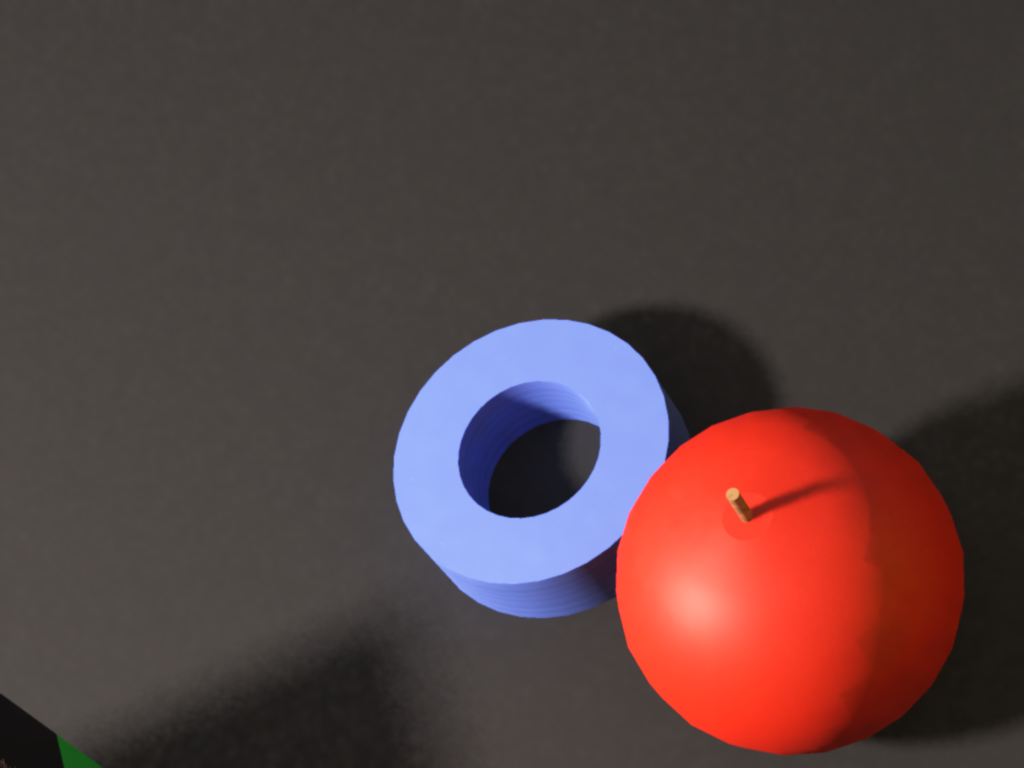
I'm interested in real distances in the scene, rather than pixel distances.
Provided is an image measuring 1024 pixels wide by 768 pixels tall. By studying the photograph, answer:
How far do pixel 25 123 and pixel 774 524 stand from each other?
0.891ft

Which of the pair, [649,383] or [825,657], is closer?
[825,657]

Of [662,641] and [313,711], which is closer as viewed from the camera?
[662,641]

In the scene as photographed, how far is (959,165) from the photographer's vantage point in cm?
62.9

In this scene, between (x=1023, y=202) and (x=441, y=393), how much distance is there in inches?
5.18

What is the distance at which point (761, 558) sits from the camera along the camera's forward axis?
53.4 cm

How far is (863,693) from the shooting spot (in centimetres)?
53.9

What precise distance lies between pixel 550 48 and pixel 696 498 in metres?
0.17

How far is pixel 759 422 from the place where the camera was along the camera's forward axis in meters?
0.55

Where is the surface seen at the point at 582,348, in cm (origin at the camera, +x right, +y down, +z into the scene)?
(1.5, -0.8, 61.8)

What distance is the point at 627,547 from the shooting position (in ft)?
1.82

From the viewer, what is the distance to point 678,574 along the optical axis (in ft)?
1.77

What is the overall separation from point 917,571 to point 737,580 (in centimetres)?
3.4

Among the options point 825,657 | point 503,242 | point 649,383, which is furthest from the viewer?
point 503,242

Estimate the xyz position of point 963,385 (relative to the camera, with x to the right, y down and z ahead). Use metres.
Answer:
(0.094, 0.000, 0.605)

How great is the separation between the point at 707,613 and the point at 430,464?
10.1 cm

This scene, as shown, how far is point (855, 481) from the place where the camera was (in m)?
0.54

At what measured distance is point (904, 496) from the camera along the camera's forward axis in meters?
0.54

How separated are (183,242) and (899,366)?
0.597 ft

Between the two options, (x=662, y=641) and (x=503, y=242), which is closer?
(x=662, y=641)

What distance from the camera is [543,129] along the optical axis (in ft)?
2.20

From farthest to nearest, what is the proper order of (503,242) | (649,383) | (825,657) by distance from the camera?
(503,242)
(649,383)
(825,657)

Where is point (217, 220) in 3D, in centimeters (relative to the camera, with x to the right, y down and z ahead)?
(-7.0, -3.9, 69.1)
